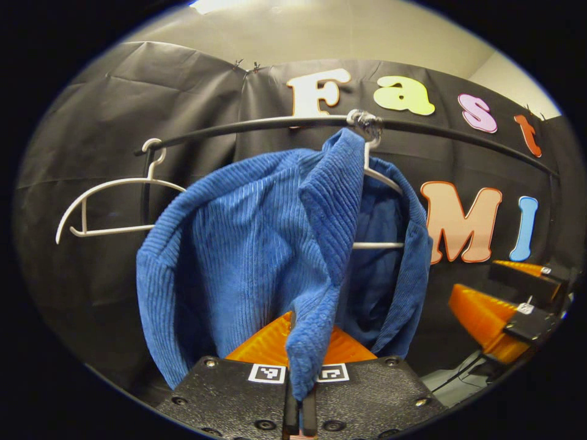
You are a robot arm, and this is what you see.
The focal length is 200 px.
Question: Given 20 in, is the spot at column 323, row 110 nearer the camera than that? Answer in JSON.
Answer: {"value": false}

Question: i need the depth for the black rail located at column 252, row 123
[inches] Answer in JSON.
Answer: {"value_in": 9.0}

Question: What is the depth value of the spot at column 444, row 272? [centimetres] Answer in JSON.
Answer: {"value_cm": 47.3}

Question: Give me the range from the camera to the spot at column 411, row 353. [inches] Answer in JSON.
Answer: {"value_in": 20.8}

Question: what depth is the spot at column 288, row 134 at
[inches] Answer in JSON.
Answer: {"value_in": 26.6}

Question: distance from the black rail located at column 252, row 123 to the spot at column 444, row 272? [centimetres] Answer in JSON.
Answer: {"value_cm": 68.3}

